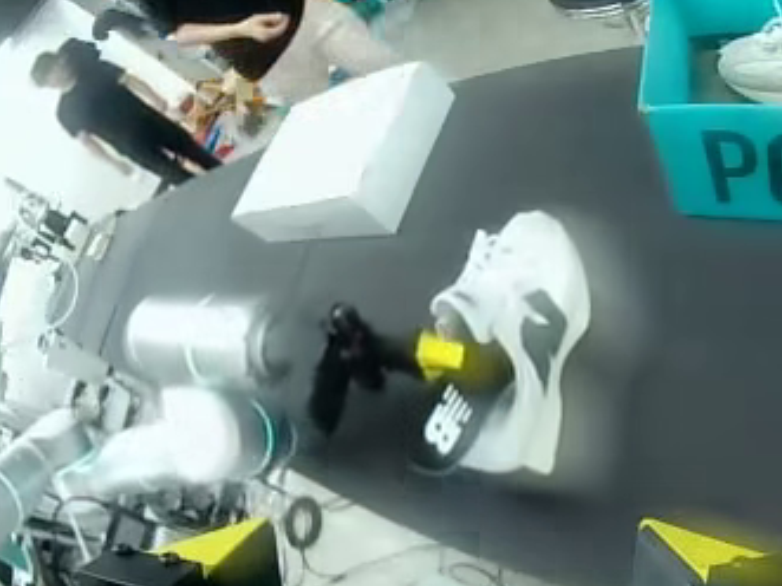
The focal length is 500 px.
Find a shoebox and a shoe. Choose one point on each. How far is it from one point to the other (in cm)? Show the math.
Shoebox: pixel (341, 166), depth ≈ 69.8 cm
Shoe: pixel (518, 296), depth ≈ 46.4 cm
Offset in the image plane ≈ 32.4 cm
Depth offset = 69.8 - 46.4 = 23.4 cm
Straight-line distance = √(offset in the image plane² + depth offset²) = √(32.4² + 23.4²) = 40.0 cm
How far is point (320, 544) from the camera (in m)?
1.600
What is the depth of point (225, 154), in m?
3.522
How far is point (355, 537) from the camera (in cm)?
153.3
